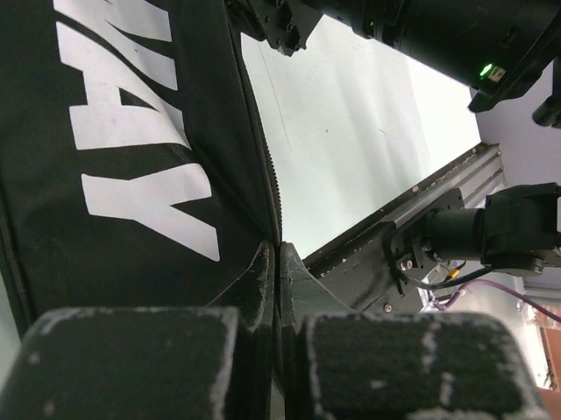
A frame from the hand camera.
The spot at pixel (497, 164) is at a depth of 24.6 inches.
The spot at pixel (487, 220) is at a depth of 14.5 inches.
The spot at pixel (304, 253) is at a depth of 12.2 inches.
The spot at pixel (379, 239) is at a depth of 14.8 inches.
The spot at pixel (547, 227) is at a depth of 12.5 inches.
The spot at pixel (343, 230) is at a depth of 13.6 inches.
